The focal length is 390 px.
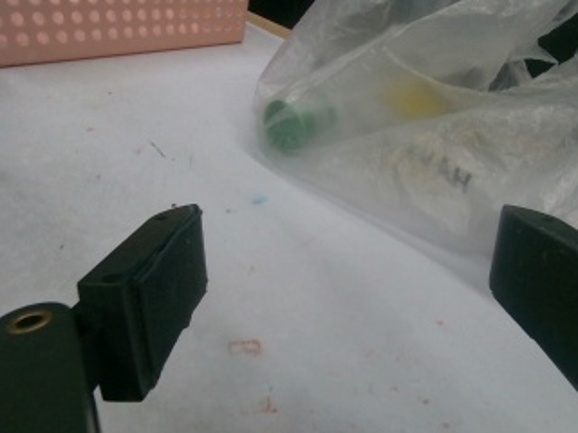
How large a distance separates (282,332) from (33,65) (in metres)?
0.334

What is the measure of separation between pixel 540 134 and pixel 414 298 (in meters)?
0.125

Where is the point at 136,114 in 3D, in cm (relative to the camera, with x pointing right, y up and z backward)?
(-11.9, 8.0, -31.6)

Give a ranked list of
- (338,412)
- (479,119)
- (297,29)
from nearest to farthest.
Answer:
(338,412) < (479,119) < (297,29)

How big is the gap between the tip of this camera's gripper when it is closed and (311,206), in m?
0.146

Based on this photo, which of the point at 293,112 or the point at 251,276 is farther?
the point at 293,112

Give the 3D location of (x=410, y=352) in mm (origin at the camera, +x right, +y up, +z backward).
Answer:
(58, -65, -182)

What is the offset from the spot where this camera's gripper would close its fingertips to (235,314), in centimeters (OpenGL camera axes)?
(-4.2, -3.9, -7.4)

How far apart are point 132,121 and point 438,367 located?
0.884 ft

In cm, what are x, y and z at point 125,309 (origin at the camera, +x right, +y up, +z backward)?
(-2.7, -1.6, -6.8)

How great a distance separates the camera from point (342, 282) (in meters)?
0.210

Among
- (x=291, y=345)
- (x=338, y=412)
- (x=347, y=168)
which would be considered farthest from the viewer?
(x=347, y=168)

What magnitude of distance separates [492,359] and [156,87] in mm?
335

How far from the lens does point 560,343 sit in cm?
7.5

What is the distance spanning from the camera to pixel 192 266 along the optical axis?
0.316 feet

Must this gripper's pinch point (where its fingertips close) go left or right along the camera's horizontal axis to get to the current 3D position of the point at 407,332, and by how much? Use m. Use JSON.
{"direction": "right", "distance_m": 0.041}

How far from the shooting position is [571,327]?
0.236 ft

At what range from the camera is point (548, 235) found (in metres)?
0.079

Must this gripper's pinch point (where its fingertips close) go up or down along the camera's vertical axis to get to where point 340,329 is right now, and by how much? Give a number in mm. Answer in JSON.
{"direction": "down", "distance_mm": 48}

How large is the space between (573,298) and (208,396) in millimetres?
132

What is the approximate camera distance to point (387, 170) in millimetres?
259

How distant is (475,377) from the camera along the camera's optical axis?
0.576 ft

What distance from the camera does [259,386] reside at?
0.161 meters

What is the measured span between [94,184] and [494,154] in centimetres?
24.3

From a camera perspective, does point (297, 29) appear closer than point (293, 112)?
No

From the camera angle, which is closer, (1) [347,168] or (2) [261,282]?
(2) [261,282]

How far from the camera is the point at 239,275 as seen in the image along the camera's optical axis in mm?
205
